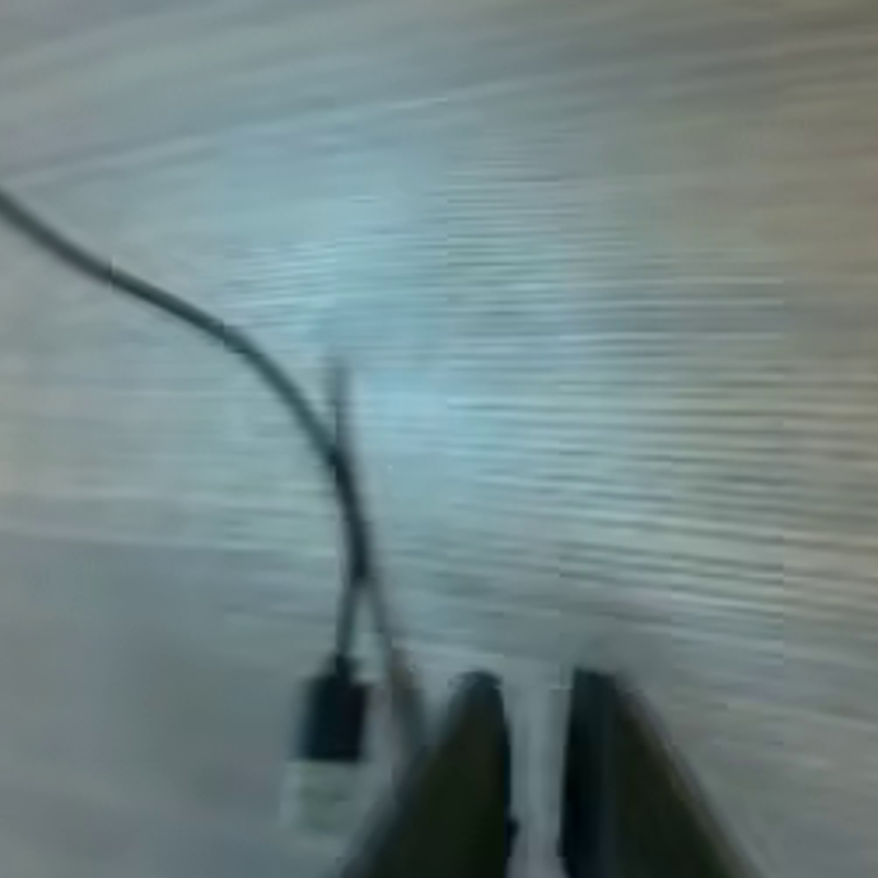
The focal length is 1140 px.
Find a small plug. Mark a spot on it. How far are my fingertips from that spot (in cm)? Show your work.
Where the fingertips would meet: at (546, 724), depth ≈ 9.5 cm
Small plug: at (330, 736), depth ≈ 24.6 cm
Forward = object depth - fingertip depth = 24.6 - 9.5 = 15.1 cm
Right of the fingertips ≈ -4.7 cm
Down from the fingertips ≈ 5.8 cm
Distance = sqrt(forward^2 + right^2 + down^2) = sqrt(15.1^2 + (-4.7)^2 + 5.8^2) = 16.8 cm
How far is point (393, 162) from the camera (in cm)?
27.7
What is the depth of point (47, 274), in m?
0.332
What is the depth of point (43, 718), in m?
0.299
